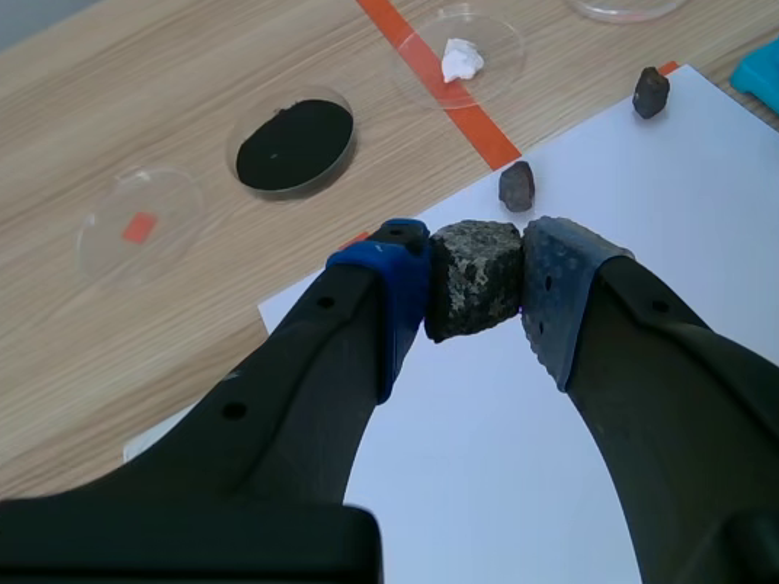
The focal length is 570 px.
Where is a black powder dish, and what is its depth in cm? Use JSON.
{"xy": [301, 148], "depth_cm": 37.4}
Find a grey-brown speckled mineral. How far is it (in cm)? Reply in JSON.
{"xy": [475, 282], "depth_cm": 13.8}
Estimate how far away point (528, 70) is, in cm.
37.3
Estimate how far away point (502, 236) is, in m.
0.147
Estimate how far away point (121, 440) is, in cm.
29.9
